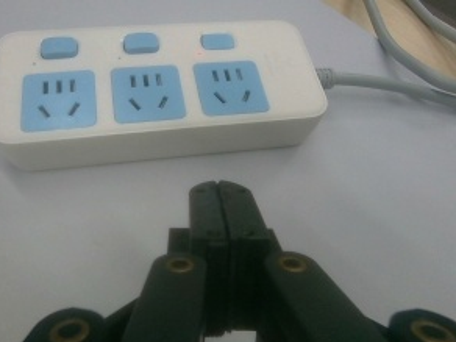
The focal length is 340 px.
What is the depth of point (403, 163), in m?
0.202
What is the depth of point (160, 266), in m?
0.072
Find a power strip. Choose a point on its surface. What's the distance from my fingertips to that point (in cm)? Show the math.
Where the fingertips would meet: at (213, 207), depth ≈ 11.2 cm
Power strip: at (158, 89), depth ≈ 16.9 cm
Forward = object depth − fingertip depth = 16.9 − 11.2 = 5.7 cm
Right of the fingertips ≈ -2.3 cm
Down from the fingertips ≈ -5.5 cm
Total distance = √(forward² + right² + down²) = √(5.7² + (-2.3)² + (-5.5)²) = 8.2 cm
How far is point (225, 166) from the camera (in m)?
0.189
